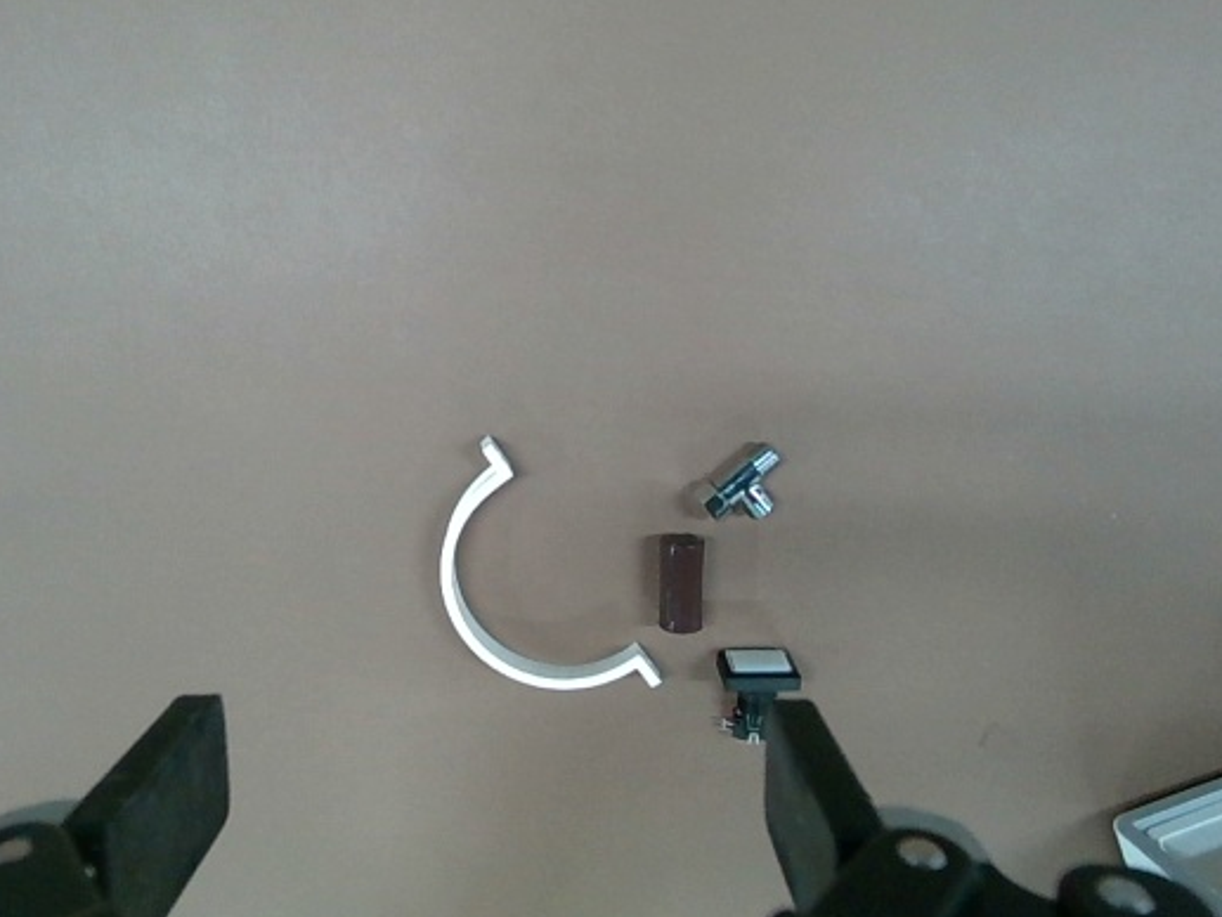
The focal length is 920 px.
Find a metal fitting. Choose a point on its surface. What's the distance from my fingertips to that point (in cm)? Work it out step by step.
Where the fingertips would meet: pixel (496, 751), depth ≈ 16.4 cm
Metal fitting: pixel (731, 488), depth ≈ 59.7 cm
Ahead = object depth - fingertip depth = 59.7 - 16.4 = 43.3 cm
Right of the fingertips ≈ 12.6 cm
Down from the fingertips ≈ -0.8 cm
Total distance = sqrt(ahead^2 + right^2 + down^2) = sqrt(43.3^2 + 12.6^2 + (-0.8)^2) = 45.1 cm
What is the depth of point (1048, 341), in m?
0.61
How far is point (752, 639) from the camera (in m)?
0.63
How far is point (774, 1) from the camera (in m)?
0.57
